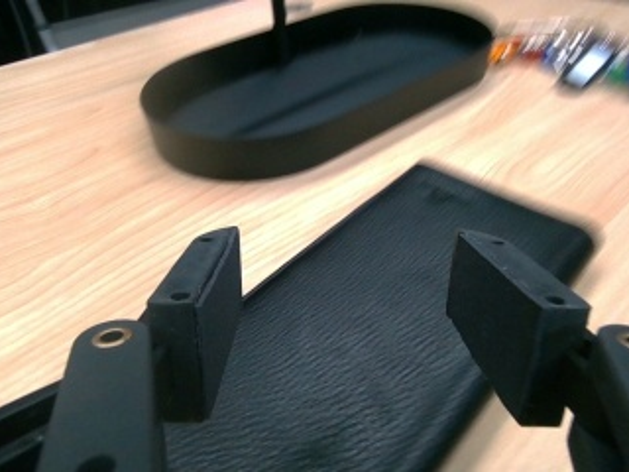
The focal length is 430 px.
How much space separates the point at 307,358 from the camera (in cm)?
15.6

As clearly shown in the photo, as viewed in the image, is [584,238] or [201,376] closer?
[201,376]

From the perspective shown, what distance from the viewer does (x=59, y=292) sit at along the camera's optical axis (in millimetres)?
200

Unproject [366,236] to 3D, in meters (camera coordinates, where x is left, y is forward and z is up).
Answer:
(-0.024, 0.199, -0.001)

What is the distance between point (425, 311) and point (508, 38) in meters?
0.355

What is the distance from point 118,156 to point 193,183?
6.8 cm

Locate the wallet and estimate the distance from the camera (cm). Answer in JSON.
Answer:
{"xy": [360, 345], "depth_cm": 15.9}

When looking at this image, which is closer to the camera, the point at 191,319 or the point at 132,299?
the point at 191,319

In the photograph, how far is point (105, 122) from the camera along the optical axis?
0.324 metres

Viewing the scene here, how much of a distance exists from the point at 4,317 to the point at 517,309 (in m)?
0.212

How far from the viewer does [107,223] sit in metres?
0.235

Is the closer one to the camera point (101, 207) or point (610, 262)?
point (610, 262)

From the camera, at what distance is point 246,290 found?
0.197 metres

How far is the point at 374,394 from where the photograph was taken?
0.145m

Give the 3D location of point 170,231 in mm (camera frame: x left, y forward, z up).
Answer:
(78, 229, 3)

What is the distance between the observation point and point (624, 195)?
23.3cm

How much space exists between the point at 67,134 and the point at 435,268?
0.284 meters

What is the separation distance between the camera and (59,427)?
0.163 feet
